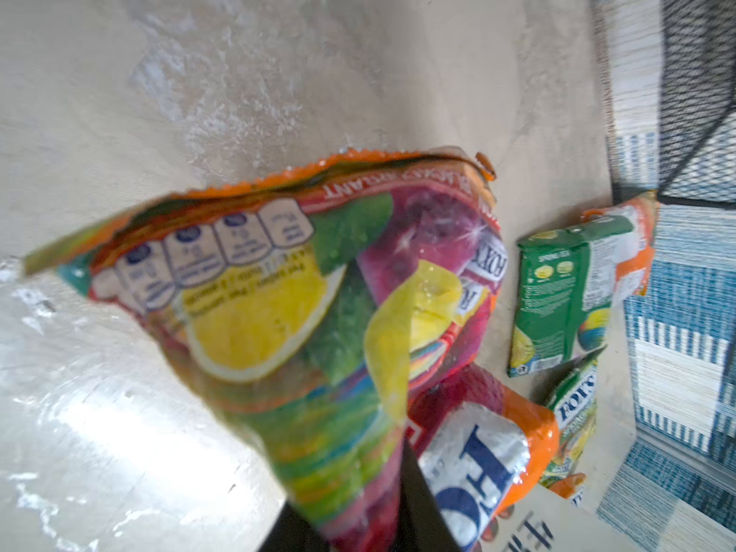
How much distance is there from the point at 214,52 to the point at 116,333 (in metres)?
0.13

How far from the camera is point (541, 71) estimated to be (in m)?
0.26

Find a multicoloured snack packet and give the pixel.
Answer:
(318,311)

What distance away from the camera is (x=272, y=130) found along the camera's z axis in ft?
0.50

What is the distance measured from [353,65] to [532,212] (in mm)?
216

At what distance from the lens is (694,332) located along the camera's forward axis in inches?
19.78

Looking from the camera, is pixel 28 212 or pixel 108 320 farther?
pixel 108 320

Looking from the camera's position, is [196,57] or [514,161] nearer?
[196,57]

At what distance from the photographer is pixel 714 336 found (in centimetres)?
48.2

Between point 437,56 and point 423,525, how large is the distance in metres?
0.23

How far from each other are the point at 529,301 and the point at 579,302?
6.7 centimetres

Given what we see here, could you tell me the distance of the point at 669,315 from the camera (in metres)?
0.51

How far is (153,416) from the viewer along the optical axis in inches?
6.12

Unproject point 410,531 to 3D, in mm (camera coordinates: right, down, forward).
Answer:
(8, 48, 63)

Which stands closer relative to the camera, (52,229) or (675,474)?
(52,229)

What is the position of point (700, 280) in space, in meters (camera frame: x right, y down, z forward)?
(0.454, 0.005, 0.436)

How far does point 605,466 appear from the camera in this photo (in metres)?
0.67

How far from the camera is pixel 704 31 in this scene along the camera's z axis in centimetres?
26.7
